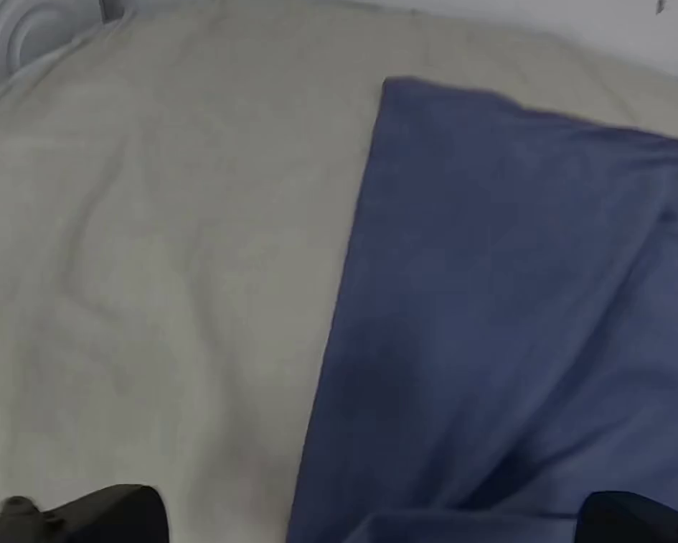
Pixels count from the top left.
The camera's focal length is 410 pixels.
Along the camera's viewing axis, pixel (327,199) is 29 centimetres out.
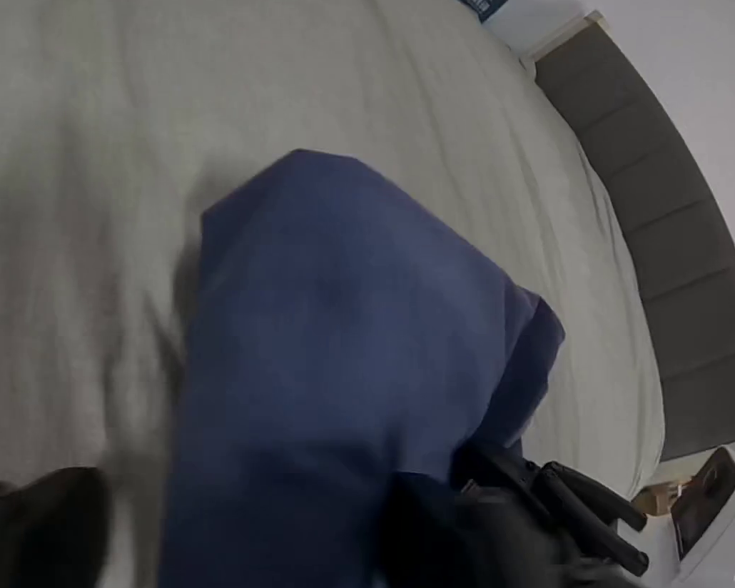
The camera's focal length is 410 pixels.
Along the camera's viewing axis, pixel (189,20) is 16 centimetres out.
